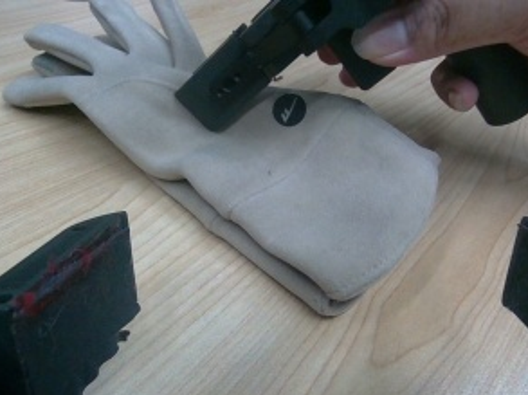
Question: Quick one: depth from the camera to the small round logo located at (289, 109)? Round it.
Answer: Its depth is about 17 centimeters.

